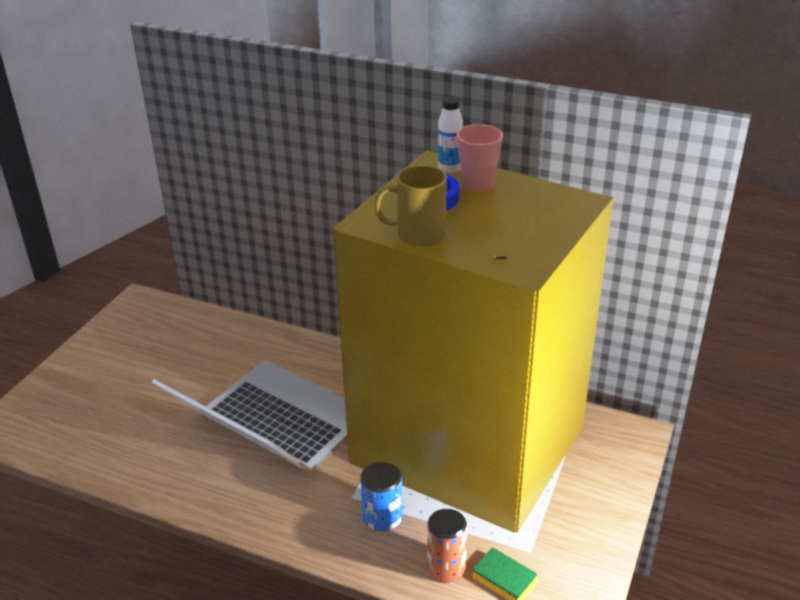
Input: How far does the bottle at column 449, row 135 sit from the sponge at column 504, row 575? (Unit: metres)
Output: 0.76 m
Input: How far away does the surface at column 480, row 471 sit from the point where this was shot? (Unit: metres)
Output: 1.67 m
Input: what depth is the can at column 446, row 545 at
(Unit: metres)
Output: 1.57 m
Input: Estimate how far from the lens the sponge at column 504, row 575 is. (Unit: metres)
Output: 1.61 m
